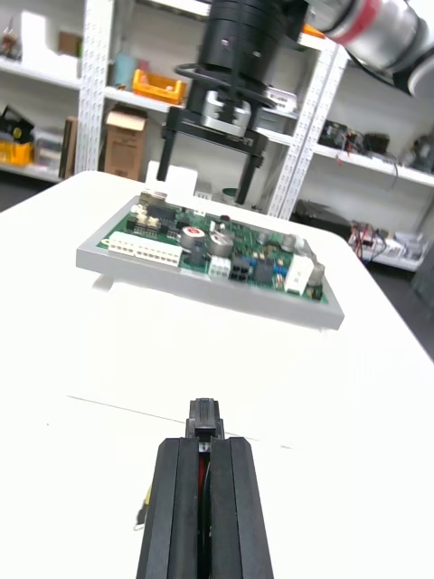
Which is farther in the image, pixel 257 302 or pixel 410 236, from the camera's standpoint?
pixel 410 236

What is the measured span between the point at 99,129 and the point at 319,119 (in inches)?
55.53

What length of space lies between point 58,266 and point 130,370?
26.0cm

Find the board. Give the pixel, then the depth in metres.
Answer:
(208, 250), 0.286 metres

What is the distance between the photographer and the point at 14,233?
1.814ft

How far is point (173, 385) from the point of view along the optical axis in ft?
1.03

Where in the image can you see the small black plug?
(203, 418)

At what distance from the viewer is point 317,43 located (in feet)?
6.74

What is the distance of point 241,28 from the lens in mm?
347

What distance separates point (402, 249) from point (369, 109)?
1055 mm

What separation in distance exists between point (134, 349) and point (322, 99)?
232.8 cm

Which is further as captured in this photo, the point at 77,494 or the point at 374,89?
the point at 374,89

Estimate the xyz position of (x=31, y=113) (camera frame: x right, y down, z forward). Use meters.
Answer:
(-1.308, -1.252, 2.514)

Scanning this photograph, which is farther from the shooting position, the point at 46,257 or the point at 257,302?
the point at 46,257

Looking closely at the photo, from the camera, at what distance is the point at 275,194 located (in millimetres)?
2493

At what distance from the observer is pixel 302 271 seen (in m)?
0.27

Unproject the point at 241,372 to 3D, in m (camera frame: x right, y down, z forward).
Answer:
(0.024, 0.072, 0.305)

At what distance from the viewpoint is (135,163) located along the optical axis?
2.43 m

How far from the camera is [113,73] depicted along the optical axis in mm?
2284
